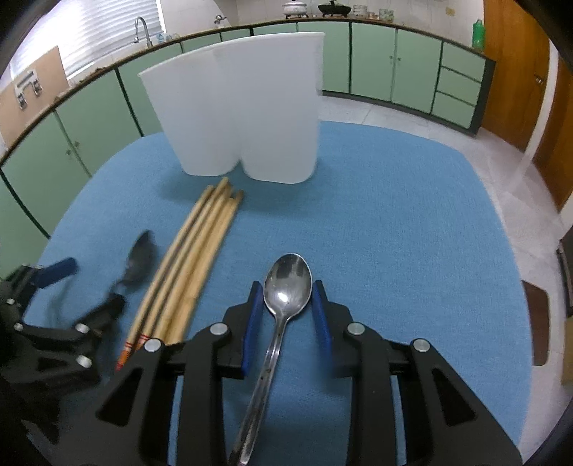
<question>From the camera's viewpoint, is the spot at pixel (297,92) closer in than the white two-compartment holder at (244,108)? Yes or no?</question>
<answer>yes</answer>
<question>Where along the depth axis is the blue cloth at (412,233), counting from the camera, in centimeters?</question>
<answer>14</answer>
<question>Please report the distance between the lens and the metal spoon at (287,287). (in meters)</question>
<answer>0.12</answer>
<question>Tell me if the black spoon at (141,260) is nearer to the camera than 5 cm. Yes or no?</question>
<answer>no</answer>
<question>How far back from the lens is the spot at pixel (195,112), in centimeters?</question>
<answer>14</answer>
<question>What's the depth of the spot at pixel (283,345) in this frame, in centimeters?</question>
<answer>11</answer>
